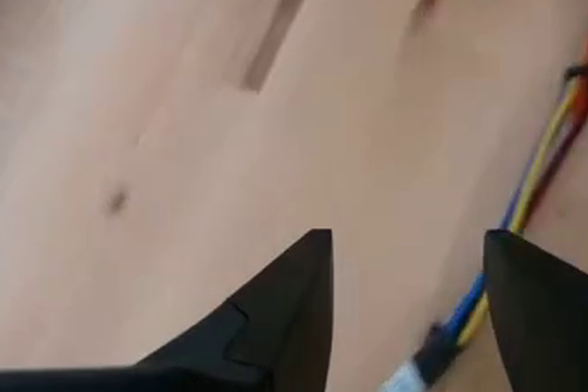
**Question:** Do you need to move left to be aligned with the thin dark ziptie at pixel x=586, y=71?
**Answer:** no

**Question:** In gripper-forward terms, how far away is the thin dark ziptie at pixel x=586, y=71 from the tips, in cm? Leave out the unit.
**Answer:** 8.7

